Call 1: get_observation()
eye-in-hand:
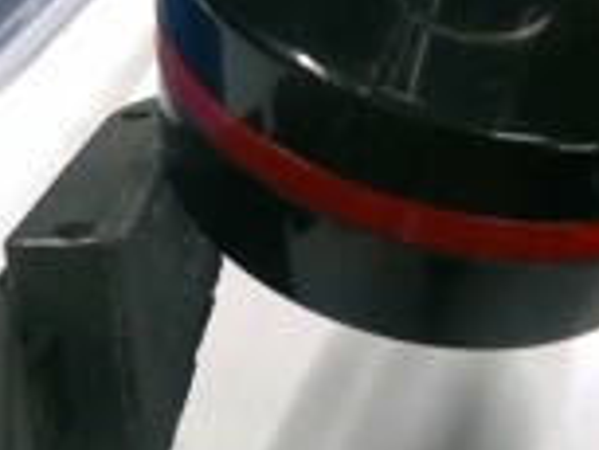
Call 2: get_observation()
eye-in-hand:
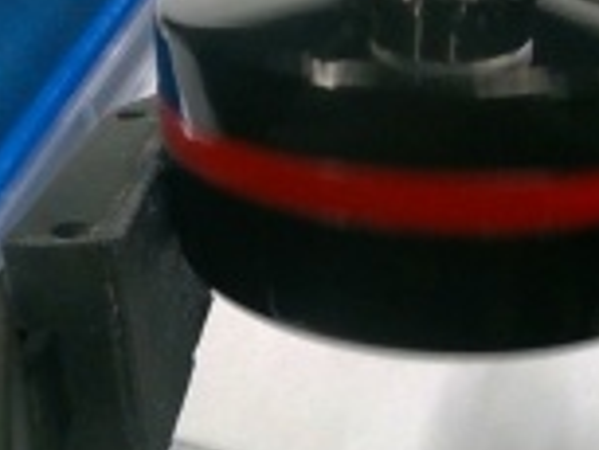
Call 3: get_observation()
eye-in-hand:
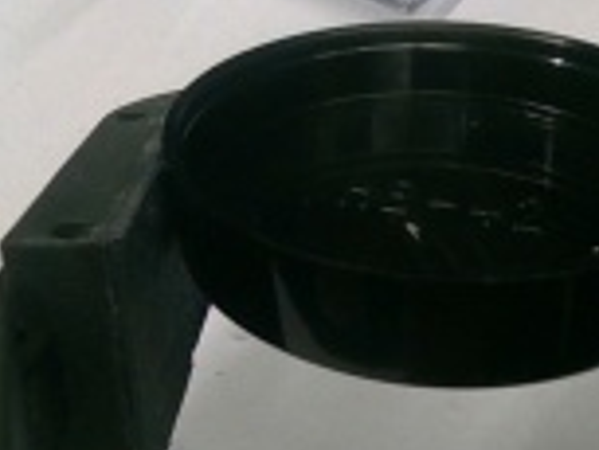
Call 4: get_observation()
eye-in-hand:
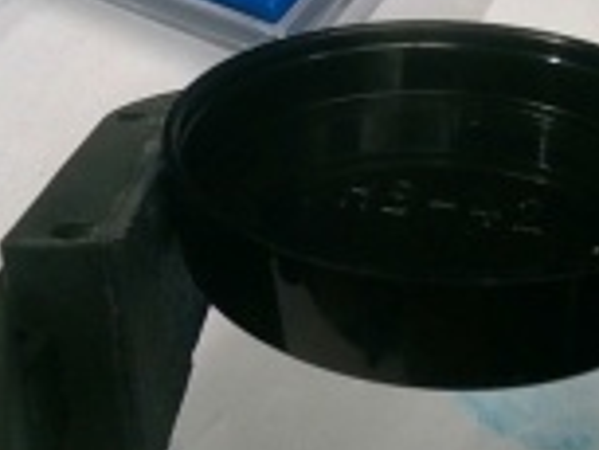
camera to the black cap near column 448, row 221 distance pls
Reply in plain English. In camera coordinates, the black cap near column 448, row 221 has a depth of 8.0 cm.
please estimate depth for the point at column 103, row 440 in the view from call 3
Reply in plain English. Relative to the camera, the point at column 103, row 440 in the view from call 3 sits at a depth of 6.8 cm.
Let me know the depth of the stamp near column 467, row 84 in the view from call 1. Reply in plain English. The z-distance from the camera to the stamp near column 467, row 84 in the view from call 1 is 5.6 cm.
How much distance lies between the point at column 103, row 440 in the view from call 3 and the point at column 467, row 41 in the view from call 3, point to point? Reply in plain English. The Euclidean distance from the point at column 103, row 440 in the view from call 3 to the point at column 467, row 41 in the view from call 3 measures 5.4 cm.
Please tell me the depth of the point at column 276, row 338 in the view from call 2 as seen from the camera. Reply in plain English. Along the camera's viewing axis, the point at column 276, row 338 in the view from call 2 is 15.4 cm out.
